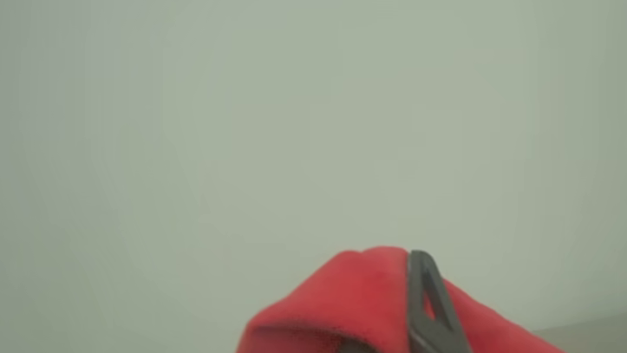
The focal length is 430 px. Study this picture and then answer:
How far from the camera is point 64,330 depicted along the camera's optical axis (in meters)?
0.76

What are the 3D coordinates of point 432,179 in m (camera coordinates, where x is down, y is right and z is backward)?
(0.004, 0.202, -0.726)

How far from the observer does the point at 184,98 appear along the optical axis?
0.73m

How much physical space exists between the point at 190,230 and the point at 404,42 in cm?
46.1

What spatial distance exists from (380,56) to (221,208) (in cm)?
35.6

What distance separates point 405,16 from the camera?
69.2 cm

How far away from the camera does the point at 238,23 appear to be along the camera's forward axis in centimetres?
71.6

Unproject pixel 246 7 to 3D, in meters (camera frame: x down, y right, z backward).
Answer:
(-0.255, -0.098, -0.713)

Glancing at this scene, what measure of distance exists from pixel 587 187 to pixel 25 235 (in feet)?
3.11

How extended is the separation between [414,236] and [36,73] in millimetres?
631

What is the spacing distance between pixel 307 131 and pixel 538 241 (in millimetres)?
461

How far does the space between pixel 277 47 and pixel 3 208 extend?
49.1cm

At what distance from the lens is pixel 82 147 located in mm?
737

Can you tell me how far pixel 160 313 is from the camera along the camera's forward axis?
76.0 centimetres

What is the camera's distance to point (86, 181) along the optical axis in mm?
742

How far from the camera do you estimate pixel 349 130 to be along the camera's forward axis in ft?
2.37

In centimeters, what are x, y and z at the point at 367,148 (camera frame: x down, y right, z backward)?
(-4.7, 8.8, -72.4)

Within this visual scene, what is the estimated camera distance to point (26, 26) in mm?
724
